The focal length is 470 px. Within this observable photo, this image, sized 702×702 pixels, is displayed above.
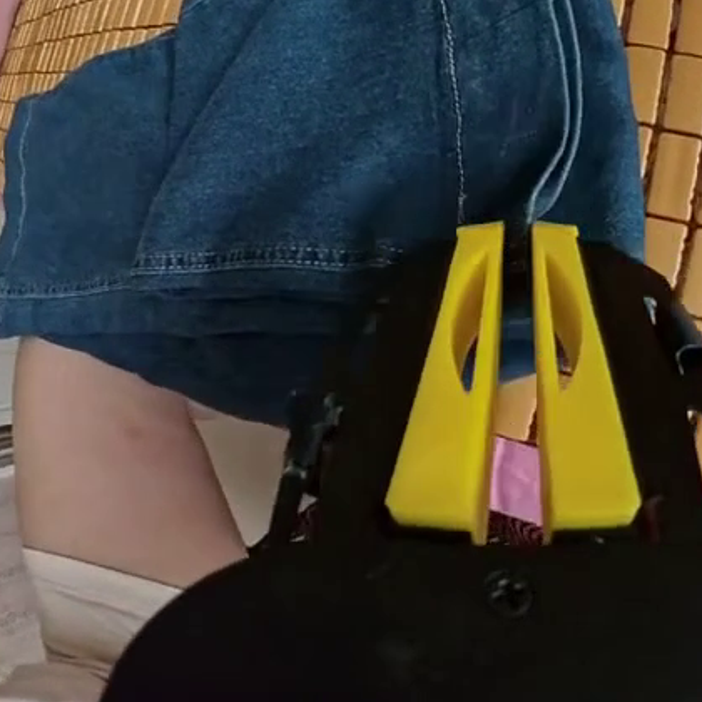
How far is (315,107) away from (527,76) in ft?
0.36

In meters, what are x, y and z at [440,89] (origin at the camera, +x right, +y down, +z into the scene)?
(0.035, -0.116, 0.185)

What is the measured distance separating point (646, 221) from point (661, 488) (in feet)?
0.50

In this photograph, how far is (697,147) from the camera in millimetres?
144

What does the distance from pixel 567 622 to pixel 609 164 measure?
165mm

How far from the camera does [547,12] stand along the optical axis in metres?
0.14

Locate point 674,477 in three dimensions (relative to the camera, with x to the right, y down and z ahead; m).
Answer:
(0.045, 0.021, 0.057)

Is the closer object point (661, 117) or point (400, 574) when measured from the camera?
point (400, 574)

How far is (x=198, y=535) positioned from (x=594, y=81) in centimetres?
41.3

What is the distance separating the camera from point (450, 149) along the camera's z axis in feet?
0.61

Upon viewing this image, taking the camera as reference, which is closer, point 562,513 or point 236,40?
point 562,513

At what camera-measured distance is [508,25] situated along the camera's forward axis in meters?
0.16

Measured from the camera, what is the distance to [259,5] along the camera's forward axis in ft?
0.78

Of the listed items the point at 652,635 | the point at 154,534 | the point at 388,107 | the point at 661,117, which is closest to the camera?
the point at 652,635

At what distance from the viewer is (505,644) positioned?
1.85 inches

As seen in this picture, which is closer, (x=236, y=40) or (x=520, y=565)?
(x=520, y=565)

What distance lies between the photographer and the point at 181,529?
0.38m

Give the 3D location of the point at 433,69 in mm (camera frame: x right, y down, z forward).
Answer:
(32, -127, 186)

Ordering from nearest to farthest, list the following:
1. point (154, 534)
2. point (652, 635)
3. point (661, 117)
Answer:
1. point (652, 635)
2. point (661, 117)
3. point (154, 534)

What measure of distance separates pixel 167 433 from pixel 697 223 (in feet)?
1.39

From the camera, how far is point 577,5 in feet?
0.47

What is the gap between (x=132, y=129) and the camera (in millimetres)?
312

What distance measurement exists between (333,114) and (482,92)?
0.08 metres
